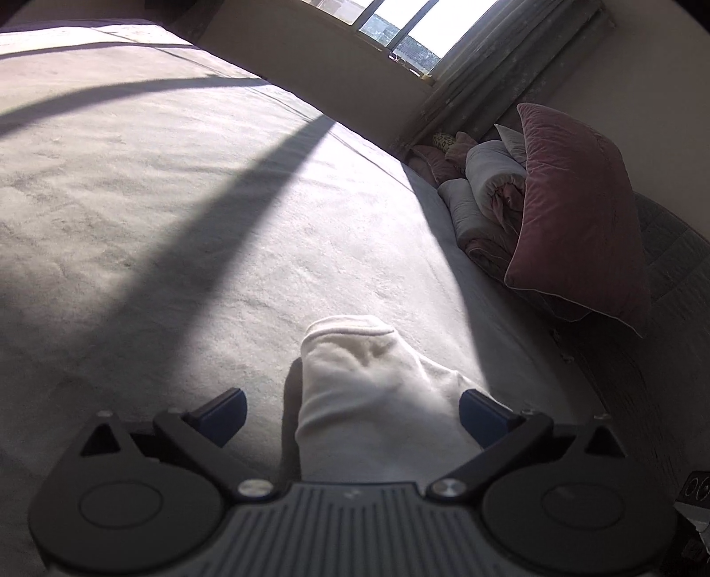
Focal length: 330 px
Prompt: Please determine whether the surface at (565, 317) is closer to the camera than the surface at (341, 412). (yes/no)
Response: no

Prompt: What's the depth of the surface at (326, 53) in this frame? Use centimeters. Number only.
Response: 168.6

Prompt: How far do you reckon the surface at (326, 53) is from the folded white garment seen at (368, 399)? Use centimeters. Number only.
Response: 231.5

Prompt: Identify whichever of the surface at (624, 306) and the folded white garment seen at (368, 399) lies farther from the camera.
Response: surface at (624, 306)

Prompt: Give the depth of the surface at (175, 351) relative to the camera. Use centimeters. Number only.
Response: 16.3

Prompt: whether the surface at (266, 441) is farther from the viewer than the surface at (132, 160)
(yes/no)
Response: no

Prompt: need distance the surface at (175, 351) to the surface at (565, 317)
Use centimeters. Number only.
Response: 98.9

